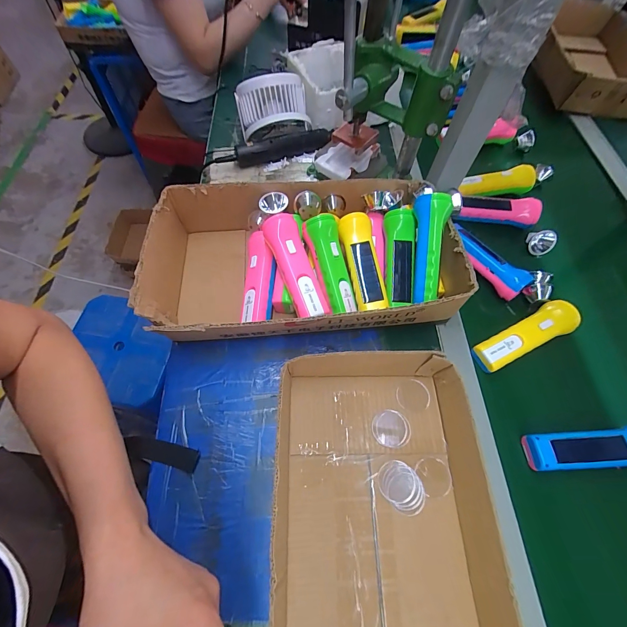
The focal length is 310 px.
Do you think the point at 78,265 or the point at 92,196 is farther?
the point at 92,196

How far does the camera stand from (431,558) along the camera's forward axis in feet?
1.152

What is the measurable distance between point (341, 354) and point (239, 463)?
186 mm

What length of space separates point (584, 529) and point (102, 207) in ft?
7.073

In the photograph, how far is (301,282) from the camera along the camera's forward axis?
16.58 inches

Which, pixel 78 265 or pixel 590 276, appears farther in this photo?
pixel 78 265

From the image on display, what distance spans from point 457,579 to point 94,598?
351 millimetres

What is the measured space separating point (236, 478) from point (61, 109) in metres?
2.495

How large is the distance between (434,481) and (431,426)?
0.208ft

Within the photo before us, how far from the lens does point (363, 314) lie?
1.286 feet

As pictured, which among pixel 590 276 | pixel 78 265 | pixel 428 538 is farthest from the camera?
pixel 78 265

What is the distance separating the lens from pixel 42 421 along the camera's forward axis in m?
0.269

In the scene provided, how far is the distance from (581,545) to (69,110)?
9.741 ft

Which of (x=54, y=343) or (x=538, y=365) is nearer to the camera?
(x=54, y=343)

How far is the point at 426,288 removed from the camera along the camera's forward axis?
1.377 feet

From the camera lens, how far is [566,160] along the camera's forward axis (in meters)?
0.767

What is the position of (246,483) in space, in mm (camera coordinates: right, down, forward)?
(-82, 208, 381)

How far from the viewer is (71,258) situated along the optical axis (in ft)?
4.577

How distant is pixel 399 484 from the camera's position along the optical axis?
37.7 cm

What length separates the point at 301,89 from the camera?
627mm

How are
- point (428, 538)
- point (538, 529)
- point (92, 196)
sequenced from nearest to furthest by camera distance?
point (428, 538)
point (538, 529)
point (92, 196)

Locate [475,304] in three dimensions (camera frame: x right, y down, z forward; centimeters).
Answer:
(27.9, -1.5, 53.9)

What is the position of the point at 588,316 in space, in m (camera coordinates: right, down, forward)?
(0.662, 0.007, 0.752)
